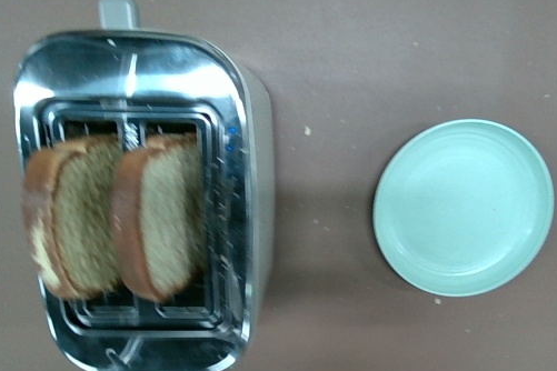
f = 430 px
### If a hook dragged the mint-green plate located at (463, 204) horizontally until it reached the nearer side edge of the picture, would it move right or left?
Right.

### Splitting the photo down the middle, which half would be safe to throw away if the mint-green plate located at (463, 204) is needed, right or left?
Left.

